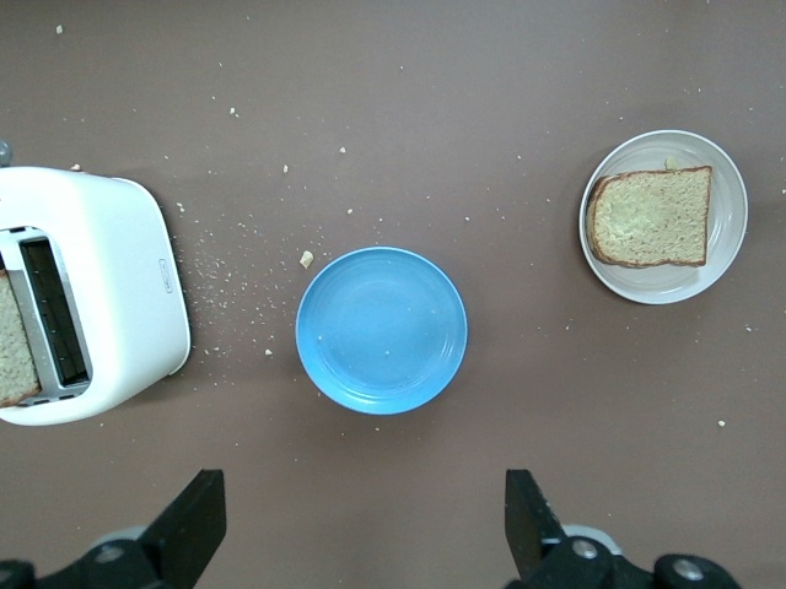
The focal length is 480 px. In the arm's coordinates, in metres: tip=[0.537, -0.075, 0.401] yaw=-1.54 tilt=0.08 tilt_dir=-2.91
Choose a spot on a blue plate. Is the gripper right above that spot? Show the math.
Blue plate: at (381, 329)
Where the gripper would land: (382, 295)
Error right in the picture ~ -0.002 m
Error up in the picture ~ -0.041 m
Picture right, in the arm's axes = (cos(yaw), sin(yaw)) = (cos(-1.54), sin(-1.54)) = (0.031, -1.000)
Picture up, in the arm's axes = (-sin(yaw), cos(yaw)) = (1.000, 0.031)
Move = error right * picture right + error up * picture up = -0.002 * (0.031, -1.000) + (-0.041) * (1.000, 0.031) = (-0.041, 0.001) m
Goal = tip + move = (0.537, -0.075) + (-0.041, 0.001) = (0.496, -0.074) m
Length of the move = sqrt((-0.041)**2 + 0.001**2) = 0.041 m
Lined up (within 0.02 m)? 0.041 >= 0.02, so no
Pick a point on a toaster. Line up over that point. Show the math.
Toaster: at (111, 282)
Where the gripper would land: (382, 295)
Error right in the picture ~ -0.235 m
Error up in the picture ~ 0.040 m
Picture right, in the arm's axes = (cos(yaw), sin(yaw)) = (cos(-1.54), sin(-1.54)) = (0.031, -1.000)
Picture up, in the arm's axes = (-sin(yaw), cos(yaw)) = (1.000, 0.031)
Move = error right * picture right + error up * picture up = -0.235 * (0.031, -1.000) + 0.040 * (1.000, 0.031) = (0.033, 0.236) m
Goal = tip + move = (0.537, -0.075) + (0.033, 0.236) = (0.570, 0.161) m
Length of the move = sqrt(0.033**2 + 0.236**2) = 0.238 m
Lined up before the move (within 0.02 m)? 0.238 >= 0.02, so no
